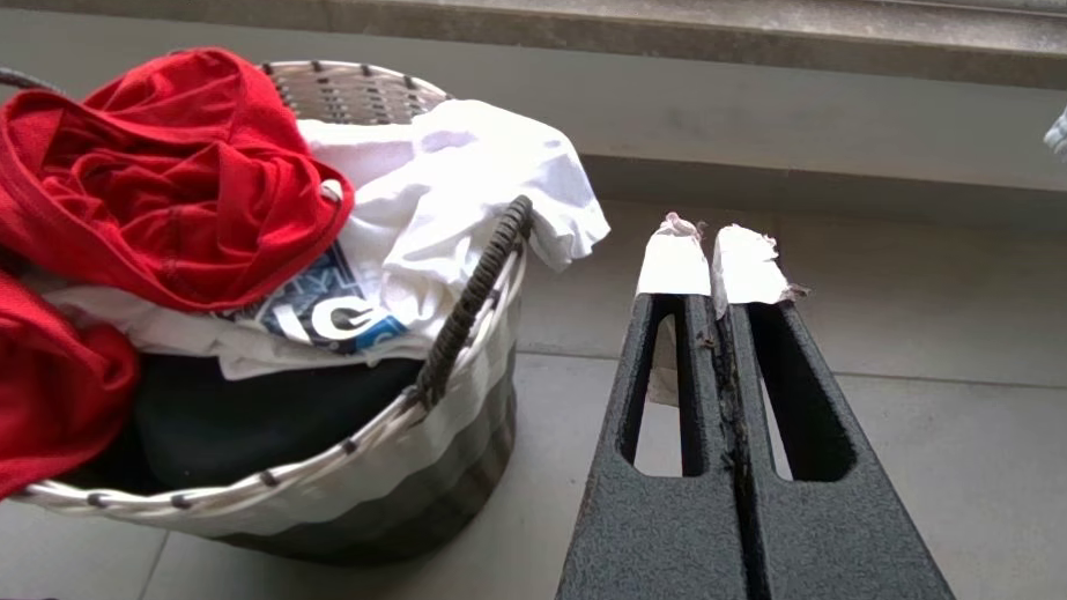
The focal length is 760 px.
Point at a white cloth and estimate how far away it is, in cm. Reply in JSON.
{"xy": [437, 171], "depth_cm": 51.5}
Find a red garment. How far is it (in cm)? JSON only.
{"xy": [149, 183], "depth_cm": 48.9}
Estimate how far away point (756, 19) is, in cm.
77.4
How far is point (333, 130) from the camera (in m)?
0.548
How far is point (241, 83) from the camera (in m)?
0.532
